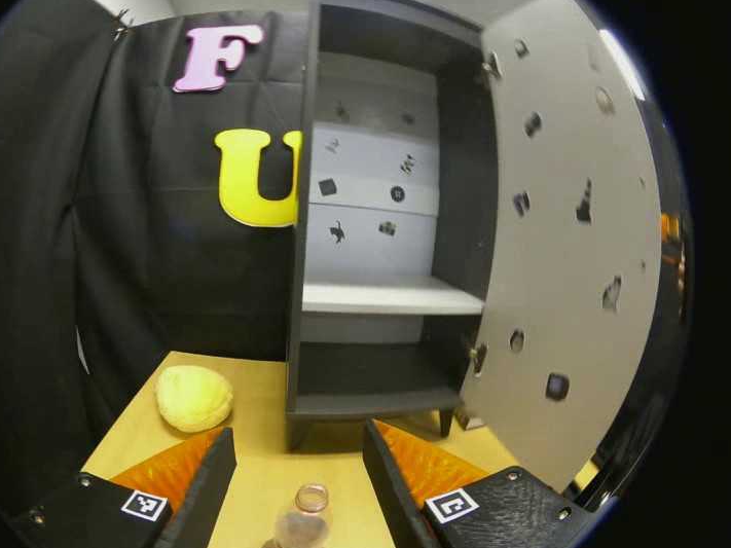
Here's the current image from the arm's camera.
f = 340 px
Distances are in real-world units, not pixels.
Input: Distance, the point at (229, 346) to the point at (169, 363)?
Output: Roughly 20.7 centimeters.
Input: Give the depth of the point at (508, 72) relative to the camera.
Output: Roughly 46.5 centimeters.
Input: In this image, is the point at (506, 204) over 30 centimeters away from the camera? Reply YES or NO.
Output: YES.
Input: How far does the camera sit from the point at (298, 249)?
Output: Roughly 46.4 centimeters.
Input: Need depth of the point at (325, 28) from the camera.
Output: Roughly 50.6 centimeters.
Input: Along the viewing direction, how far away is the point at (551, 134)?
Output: Roughly 41.2 centimeters.
